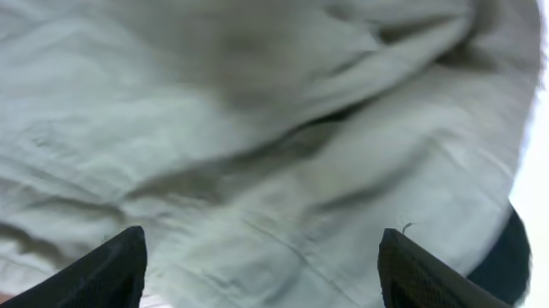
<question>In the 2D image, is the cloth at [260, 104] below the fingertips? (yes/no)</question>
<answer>No</answer>
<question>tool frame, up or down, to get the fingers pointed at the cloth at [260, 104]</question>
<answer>Down</answer>
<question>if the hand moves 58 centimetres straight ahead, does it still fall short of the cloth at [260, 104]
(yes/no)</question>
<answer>No</answer>
